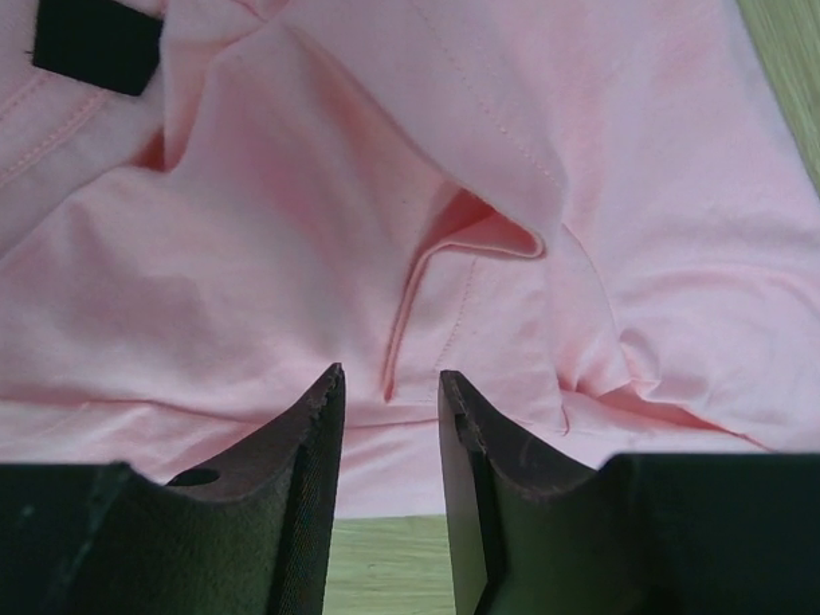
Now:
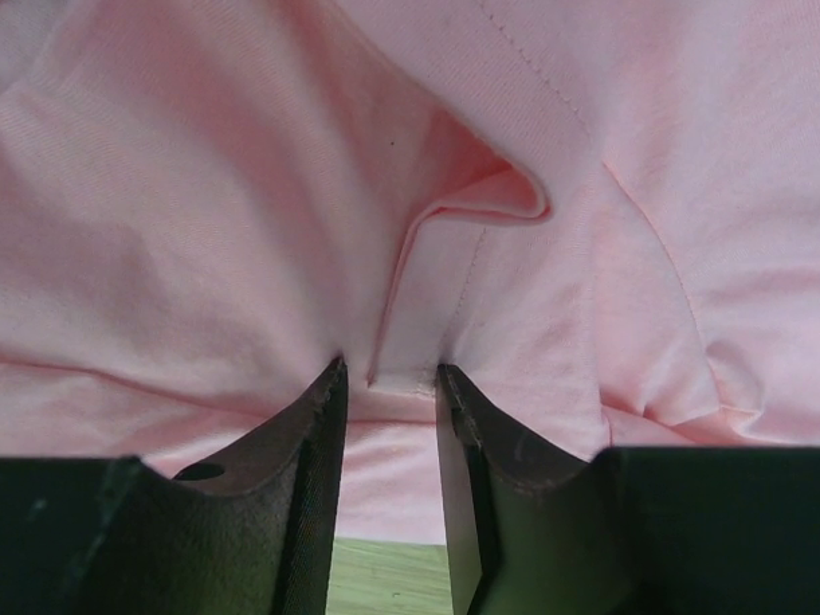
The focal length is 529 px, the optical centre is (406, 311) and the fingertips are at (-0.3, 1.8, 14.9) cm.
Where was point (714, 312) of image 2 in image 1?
[626, 308]
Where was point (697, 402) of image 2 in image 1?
[614, 377]
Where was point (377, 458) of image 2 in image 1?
[377, 453]
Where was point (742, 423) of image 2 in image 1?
[646, 391]
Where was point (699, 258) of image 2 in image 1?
[616, 270]
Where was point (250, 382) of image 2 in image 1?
[277, 396]
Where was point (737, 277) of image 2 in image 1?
[641, 281]
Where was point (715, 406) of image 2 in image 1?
[627, 379]
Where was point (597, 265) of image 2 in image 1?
[548, 279]
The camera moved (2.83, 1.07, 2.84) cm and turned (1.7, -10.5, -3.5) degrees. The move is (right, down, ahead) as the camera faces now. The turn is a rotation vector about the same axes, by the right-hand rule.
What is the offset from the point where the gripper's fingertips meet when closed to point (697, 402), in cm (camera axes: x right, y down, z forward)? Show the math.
Match in image 1: (614, 377)
Lens distortion: small
Without the rotation = (614, 377) rotated by (-1.7, 10.5, 3.5) degrees = (732, 417)
Disparity in x = 732 - 697 = 35 px
Pixels from centre = 732 - 406 = 326 px
Depth = (focal length * move right - pixels from centre * move ahead) / disparity = (529 * 2.83 - 326 * 2.84) / 35 = (1497.07 - 925.84) / 35 = 571.23 / 35 = 16.3 cm
Right of the camera = (x - centre x) * depth / focal length = (697 - 406) * 16.3 / 529 = 9.0 cm
Down from the camera = (y - centre y) * depth / focal length = (402 - 311) * 16.3 / 529 = 2.8 cm
From the fingertips = (right, down, depth) - fingertips = (9.0, 2.8, 16.3) - (-0.3, 1.8, 14.9) = (9.3, 1.0, 1.4) cm
Between the fingers? no
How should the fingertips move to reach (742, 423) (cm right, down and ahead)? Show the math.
Match in image 1: (646, 391)
Lens distortion: small, but there's too little parallax to triangulate reliably
Depth by eye ~ 17.7 cm
Right of the camera ~ 11.4 cm
Down from the camera ~ 3.8 cm
From the fingertips = (right, down, depth) - fingertips = (11.4, 3.8, 17.7) - (-0.3, 1.8, 14.9) = (11.7, 2.0, 2.8) cm
Between the fingers? no
